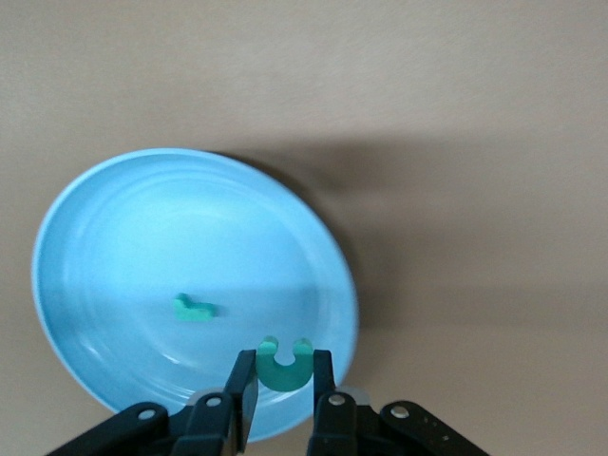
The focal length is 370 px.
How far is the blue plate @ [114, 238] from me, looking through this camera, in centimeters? 23.1
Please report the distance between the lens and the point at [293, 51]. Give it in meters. 0.194
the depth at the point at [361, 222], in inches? 8.6
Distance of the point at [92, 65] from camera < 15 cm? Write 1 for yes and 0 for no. 0
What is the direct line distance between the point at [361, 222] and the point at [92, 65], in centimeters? 17.8
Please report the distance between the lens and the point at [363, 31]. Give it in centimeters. 18.8
